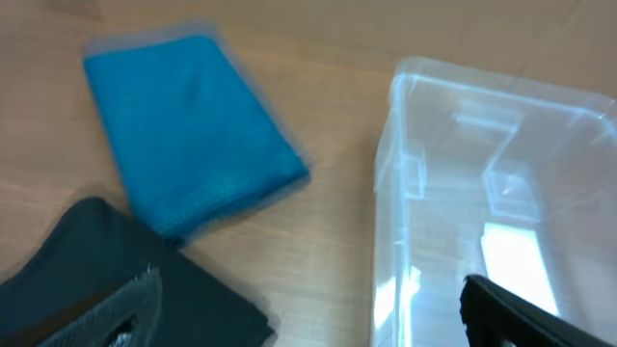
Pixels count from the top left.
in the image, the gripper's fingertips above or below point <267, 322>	above
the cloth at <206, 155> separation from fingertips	12.2in
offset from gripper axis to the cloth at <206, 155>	4.8in left, 2.9in down
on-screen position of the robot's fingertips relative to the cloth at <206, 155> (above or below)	below
